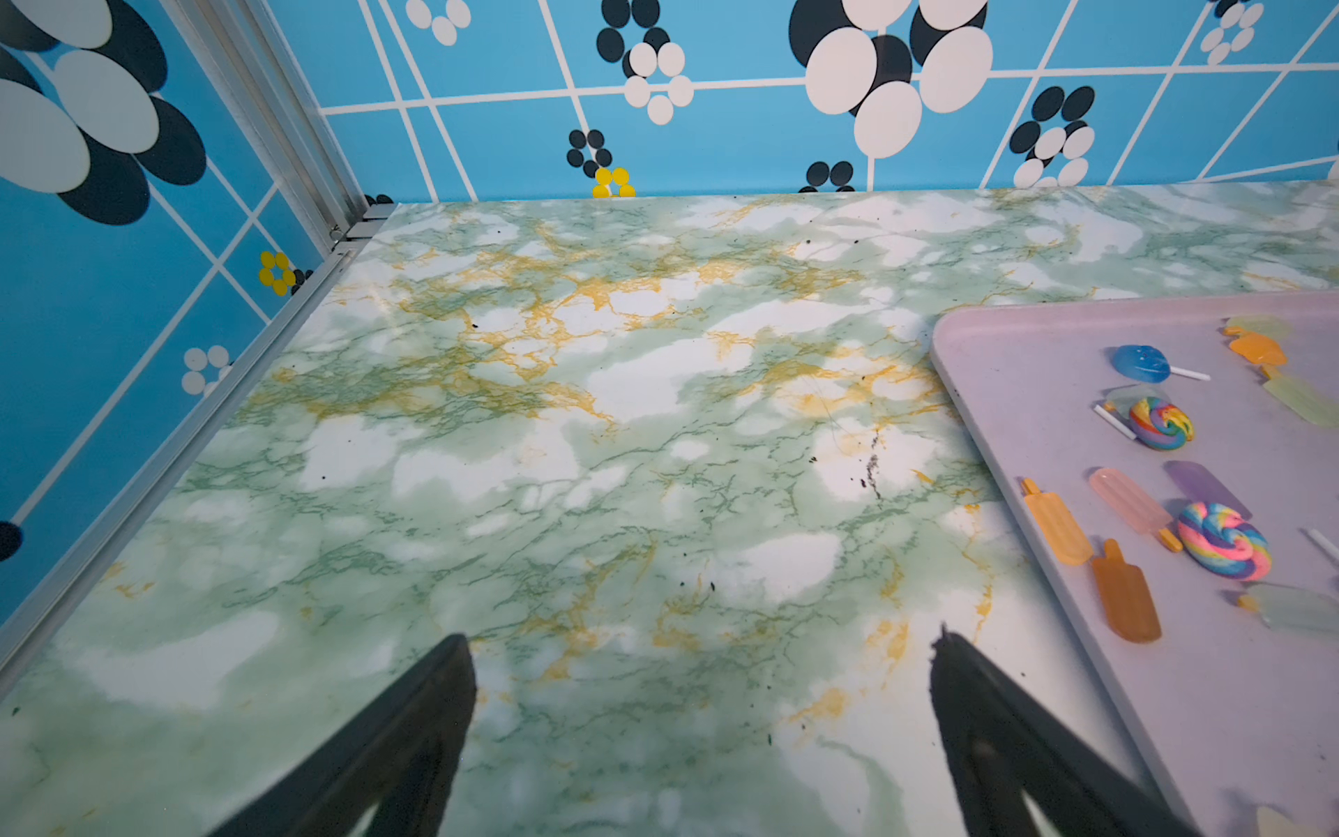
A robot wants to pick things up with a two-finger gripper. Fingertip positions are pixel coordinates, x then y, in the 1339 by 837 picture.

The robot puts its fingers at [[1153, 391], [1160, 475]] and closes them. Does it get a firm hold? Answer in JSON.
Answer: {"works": true}

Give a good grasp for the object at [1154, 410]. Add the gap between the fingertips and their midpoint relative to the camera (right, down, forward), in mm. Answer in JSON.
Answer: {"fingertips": [[1102, 382], [1214, 487]], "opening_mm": 61, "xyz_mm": [219, 17, 223]}

